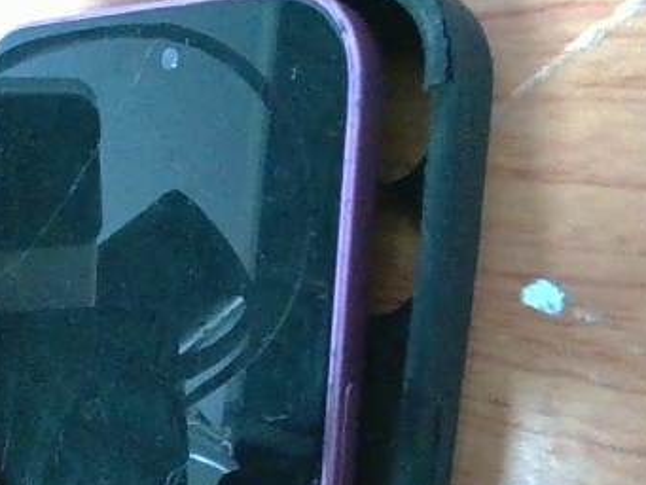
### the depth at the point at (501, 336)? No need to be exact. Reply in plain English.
Seen from the camera, the point at (501, 336) lies at a depth of 9 centimeters.

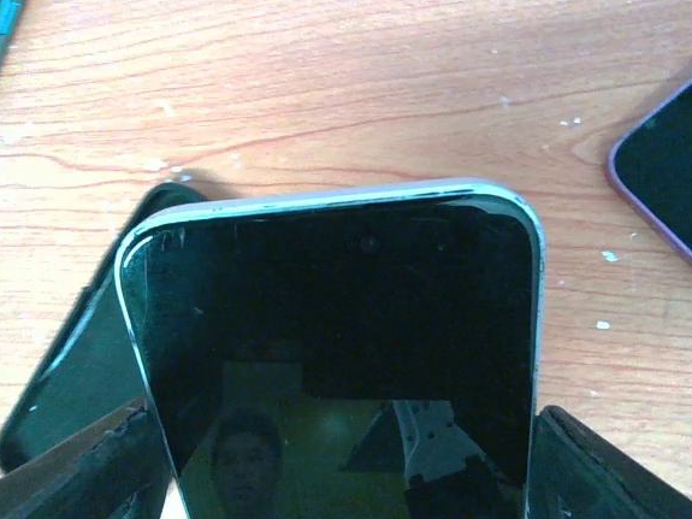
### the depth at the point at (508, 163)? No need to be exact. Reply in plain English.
Seen from the camera, the point at (508, 163) lies at a depth of 17 centimeters.

